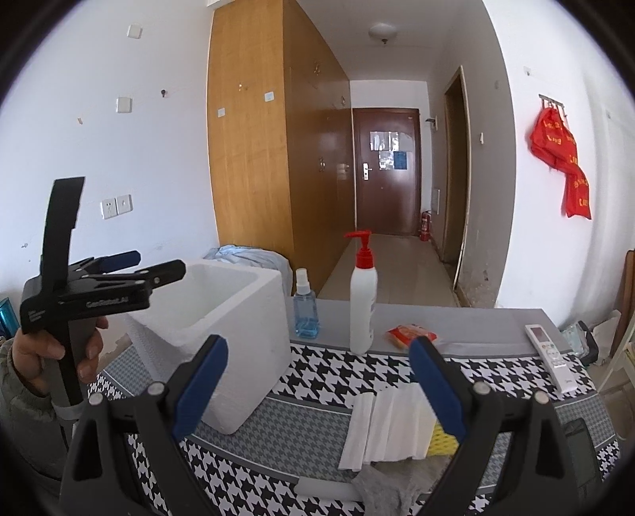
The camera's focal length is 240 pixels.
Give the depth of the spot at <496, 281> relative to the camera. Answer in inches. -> 45.2 inches.
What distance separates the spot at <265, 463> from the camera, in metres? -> The camera is 0.211 metres from the spot at <265, 463>.
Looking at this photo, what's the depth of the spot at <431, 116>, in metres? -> I'd estimate 2.755 metres.
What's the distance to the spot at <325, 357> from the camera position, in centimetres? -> 38.4 centimetres, roughly.
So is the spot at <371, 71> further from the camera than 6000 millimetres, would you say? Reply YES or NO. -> NO
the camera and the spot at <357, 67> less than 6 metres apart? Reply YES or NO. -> YES
